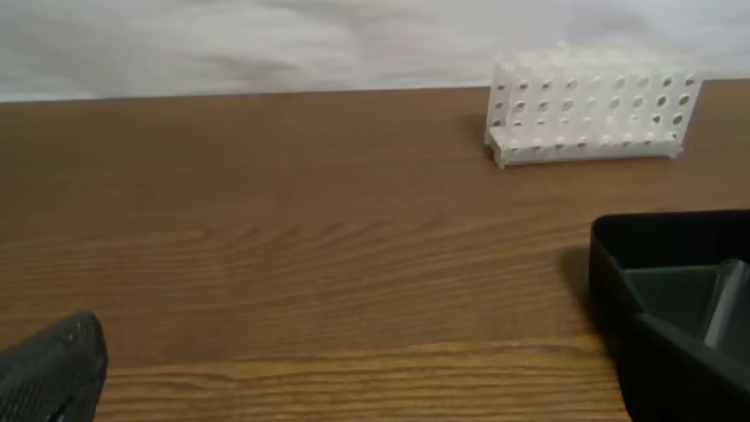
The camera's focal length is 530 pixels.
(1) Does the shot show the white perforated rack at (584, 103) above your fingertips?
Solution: Yes.
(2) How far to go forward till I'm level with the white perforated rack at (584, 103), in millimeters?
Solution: 367 millimeters.
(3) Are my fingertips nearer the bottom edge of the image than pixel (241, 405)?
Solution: No.
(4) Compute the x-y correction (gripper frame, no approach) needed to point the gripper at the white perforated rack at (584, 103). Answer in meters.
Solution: Right: 0.188 meters, down: 0.092 meters.
